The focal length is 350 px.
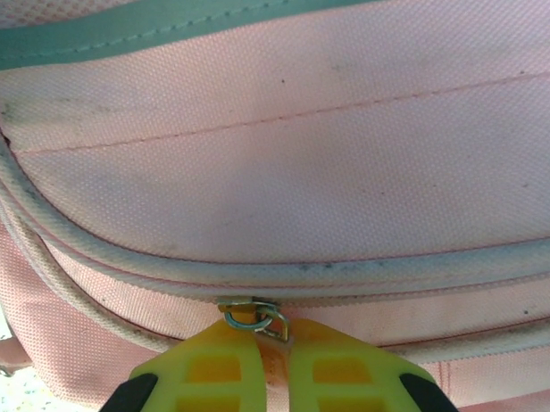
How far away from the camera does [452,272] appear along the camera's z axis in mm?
75

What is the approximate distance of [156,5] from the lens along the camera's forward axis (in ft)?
0.224

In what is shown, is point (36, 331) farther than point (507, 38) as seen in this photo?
Yes

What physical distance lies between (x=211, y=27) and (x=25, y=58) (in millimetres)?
40

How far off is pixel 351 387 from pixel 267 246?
3.2 cm

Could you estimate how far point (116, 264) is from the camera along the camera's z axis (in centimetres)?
7.9

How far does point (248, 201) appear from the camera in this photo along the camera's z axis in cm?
7.5

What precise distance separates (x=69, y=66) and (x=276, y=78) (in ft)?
0.141

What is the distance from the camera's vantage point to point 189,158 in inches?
2.90

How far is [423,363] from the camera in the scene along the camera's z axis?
93 mm

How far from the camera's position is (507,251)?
7.5 cm

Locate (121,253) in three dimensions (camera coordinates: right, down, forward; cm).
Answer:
(-3.5, 1.1, 7.9)

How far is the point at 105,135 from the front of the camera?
0.073 meters

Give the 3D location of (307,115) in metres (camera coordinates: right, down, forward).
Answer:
(0.007, -0.018, 0.071)

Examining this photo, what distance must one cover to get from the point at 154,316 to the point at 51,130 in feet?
0.168

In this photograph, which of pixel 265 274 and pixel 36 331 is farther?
pixel 36 331

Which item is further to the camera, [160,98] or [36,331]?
[36,331]

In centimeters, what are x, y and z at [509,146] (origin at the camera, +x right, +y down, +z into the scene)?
(4.8, -1.2, 7.1)

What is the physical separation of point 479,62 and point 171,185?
0.217 feet

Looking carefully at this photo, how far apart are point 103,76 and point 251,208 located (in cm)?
4.1

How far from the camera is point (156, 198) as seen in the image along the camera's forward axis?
75 millimetres
